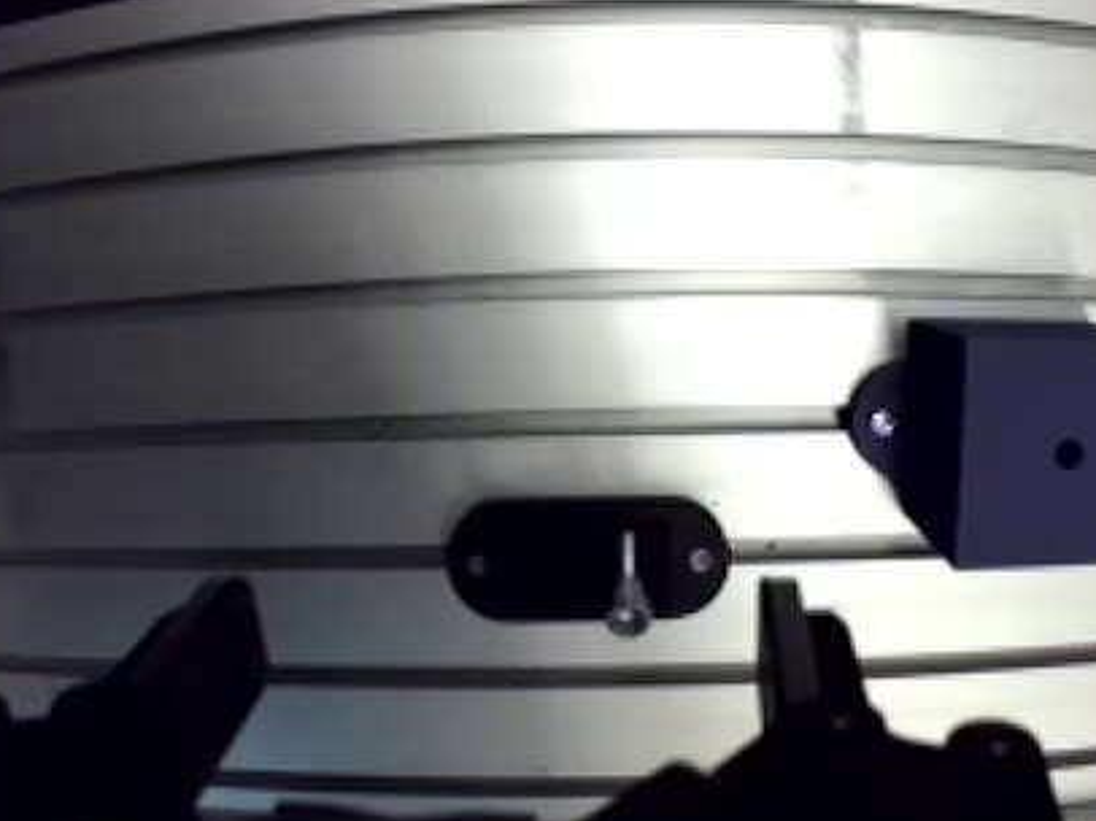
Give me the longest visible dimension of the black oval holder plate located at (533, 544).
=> 10.1 cm
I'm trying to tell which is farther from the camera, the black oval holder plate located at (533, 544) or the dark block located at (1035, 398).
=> the black oval holder plate
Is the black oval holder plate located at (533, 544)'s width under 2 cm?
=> no
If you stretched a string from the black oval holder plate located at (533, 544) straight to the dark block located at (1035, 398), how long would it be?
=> 18.0 cm
